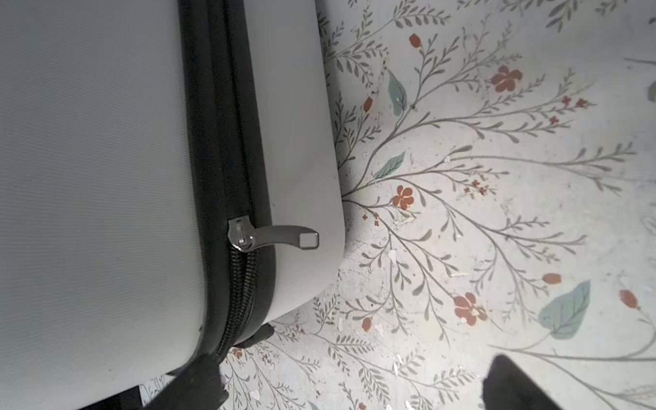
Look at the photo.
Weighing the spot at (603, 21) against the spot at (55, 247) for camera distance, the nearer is the spot at (55, 247).
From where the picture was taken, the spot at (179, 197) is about 0.144 metres away.
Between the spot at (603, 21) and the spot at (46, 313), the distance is 0.251 metres.
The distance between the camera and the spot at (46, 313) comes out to 0.115 metres.
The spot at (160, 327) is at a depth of 0.140 metres.
